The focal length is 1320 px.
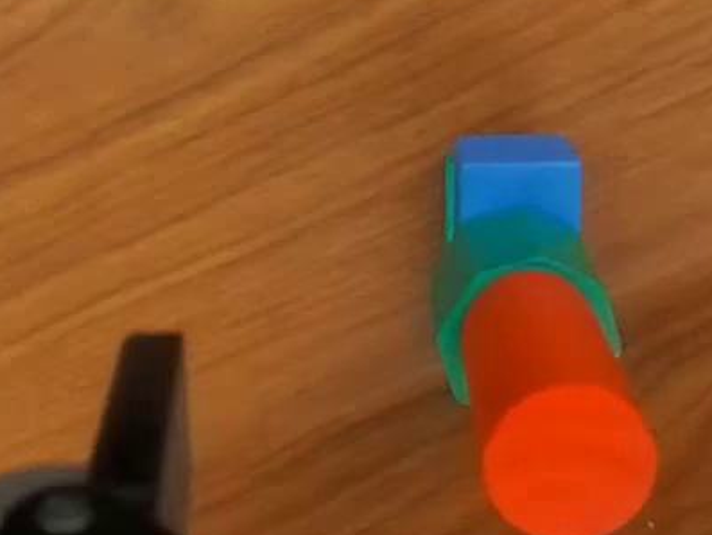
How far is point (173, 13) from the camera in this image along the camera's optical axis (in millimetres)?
352

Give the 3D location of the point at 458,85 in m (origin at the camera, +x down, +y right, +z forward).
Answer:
(-0.049, 0.027, 0.354)

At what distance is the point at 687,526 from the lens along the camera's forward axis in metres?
0.391

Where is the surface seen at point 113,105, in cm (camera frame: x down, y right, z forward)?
(-4.5, -6.7, 36.0)

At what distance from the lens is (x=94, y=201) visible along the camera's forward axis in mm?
369

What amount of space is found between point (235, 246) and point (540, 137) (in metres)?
0.090

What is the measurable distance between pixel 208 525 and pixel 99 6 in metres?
0.157

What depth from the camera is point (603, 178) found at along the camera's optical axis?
1.185 feet

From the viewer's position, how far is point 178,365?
0.471 feet

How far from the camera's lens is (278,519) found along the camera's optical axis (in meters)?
0.397

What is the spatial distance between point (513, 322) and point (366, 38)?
0.117 metres

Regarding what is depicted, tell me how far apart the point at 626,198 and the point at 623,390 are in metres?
0.133

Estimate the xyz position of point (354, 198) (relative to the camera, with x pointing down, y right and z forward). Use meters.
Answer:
(-0.019, -0.001, 0.365)

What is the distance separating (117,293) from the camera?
37.7cm

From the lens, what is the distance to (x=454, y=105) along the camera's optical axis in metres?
0.356

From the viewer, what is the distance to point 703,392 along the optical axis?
0.378m

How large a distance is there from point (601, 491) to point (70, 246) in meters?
0.191
